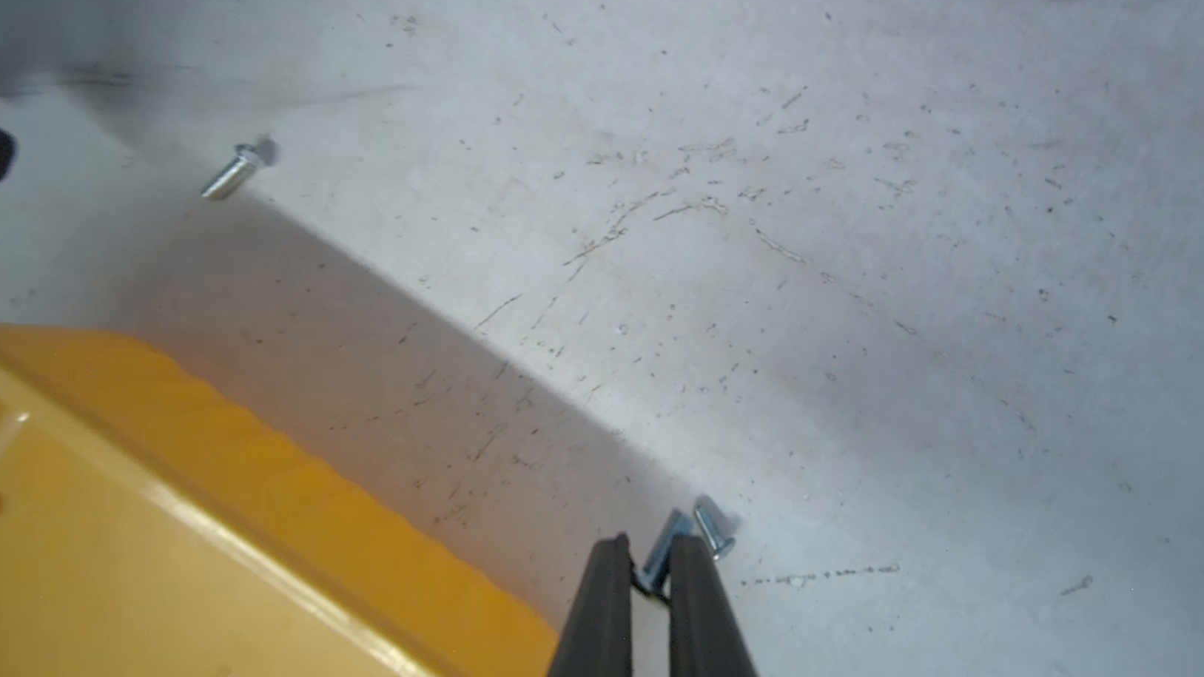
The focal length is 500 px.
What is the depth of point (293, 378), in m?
0.179
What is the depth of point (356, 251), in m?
0.182
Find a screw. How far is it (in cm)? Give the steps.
Location: (247, 160)
Endpoints: (202, 197), (256, 150)
Apparent span = √((256 - 202)² + (197 - 150)²) = 72 px
Actual span ≈ 2.6 cm
Depth = focal length · actual span / apparent span = 500 · 2.6 / 72 = 18.1 cm
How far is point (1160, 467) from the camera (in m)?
0.174
